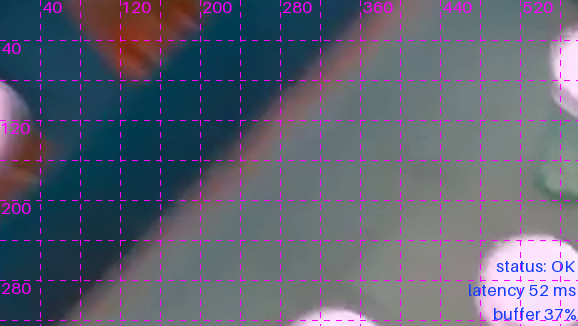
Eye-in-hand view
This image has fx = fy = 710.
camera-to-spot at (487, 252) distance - 0.22 metres
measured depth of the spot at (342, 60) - 0.27 metres
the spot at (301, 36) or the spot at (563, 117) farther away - the spot at (301, 36)
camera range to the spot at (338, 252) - 0.23 metres
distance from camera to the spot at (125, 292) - 0.24 metres
